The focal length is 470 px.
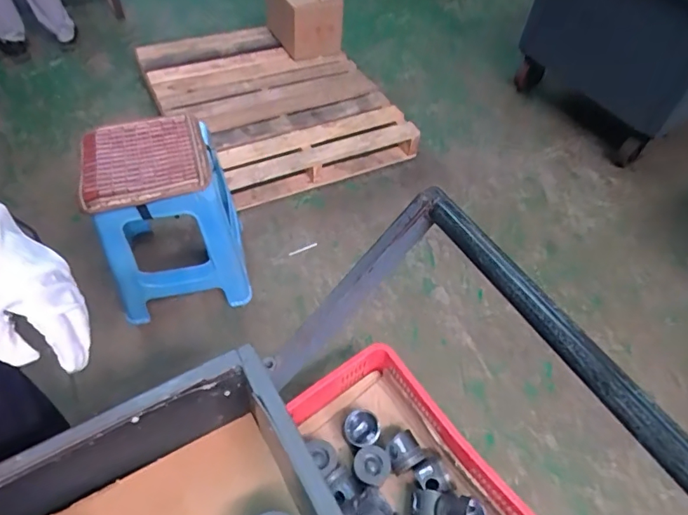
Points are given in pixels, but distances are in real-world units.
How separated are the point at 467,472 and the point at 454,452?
4.9cm

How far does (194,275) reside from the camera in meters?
1.24

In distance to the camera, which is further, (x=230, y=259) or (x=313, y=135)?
(x=313, y=135)

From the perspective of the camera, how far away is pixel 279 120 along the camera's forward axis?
1721mm

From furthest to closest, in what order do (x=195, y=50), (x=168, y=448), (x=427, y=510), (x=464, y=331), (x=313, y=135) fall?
(x=195, y=50)
(x=313, y=135)
(x=464, y=331)
(x=427, y=510)
(x=168, y=448)

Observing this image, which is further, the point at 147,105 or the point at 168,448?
the point at 147,105

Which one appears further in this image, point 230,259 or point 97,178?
point 230,259

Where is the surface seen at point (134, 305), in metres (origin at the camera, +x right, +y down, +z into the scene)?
(-0.567, 0.129, 1.284)

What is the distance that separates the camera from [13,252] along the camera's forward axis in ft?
1.25

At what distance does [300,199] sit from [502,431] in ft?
3.16

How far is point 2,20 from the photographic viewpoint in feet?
5.74

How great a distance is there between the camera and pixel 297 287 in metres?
1.47

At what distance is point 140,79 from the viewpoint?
1.90 meters

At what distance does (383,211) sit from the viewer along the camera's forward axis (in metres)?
1.77

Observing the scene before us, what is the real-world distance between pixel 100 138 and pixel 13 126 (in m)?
0.81

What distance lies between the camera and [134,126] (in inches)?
45.36

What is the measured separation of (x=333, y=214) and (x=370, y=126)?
0.37 meters

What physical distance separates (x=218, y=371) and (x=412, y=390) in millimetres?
645

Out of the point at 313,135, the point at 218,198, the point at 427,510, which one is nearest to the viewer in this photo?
the point at 427,510

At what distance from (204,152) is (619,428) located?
124.7cm

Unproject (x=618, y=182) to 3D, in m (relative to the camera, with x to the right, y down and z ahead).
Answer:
(1.012, -0.276, 1.726)

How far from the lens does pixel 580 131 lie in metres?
1.99

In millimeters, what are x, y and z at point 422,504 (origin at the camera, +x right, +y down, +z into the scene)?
(171, 541, 1034)
